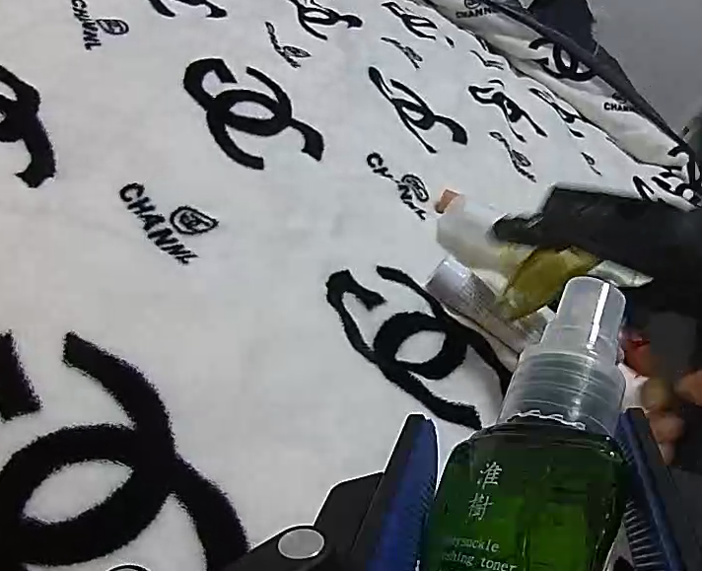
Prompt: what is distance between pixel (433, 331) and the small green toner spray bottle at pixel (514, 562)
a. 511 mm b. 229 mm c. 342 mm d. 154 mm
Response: b.

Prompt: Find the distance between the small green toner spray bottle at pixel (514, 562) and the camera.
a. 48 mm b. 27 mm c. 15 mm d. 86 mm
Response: d.

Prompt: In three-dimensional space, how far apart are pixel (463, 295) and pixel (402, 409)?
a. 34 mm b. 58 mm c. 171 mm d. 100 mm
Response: d.

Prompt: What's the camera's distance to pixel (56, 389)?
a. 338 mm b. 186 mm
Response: b.

